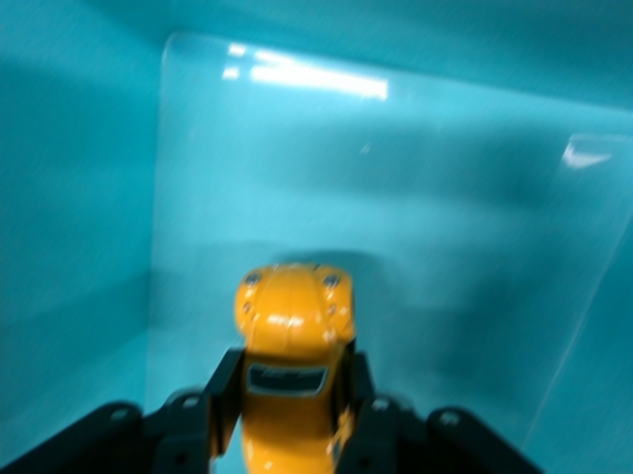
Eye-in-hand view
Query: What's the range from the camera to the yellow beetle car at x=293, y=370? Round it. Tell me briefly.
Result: The depth is 14 cm.
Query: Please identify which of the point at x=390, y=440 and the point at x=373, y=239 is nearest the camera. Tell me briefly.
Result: Closer: the point at x=390, y=440
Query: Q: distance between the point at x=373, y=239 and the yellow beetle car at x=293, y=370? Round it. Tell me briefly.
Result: Around 8 cm, point to point.
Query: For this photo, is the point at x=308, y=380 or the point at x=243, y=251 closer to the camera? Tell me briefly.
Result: Closer: the point at x=308, y=380
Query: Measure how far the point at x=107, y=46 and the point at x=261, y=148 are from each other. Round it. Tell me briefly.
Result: Close to 7 cm.
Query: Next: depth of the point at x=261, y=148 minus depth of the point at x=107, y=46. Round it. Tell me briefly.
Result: Something like 4 cm.
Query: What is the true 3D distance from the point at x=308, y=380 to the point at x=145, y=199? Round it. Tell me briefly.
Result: That's roughly 12 cm.
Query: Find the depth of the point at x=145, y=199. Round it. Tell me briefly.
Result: It's 19 cm away.
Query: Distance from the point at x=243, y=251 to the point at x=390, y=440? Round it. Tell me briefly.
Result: My estimate is 13 cm.
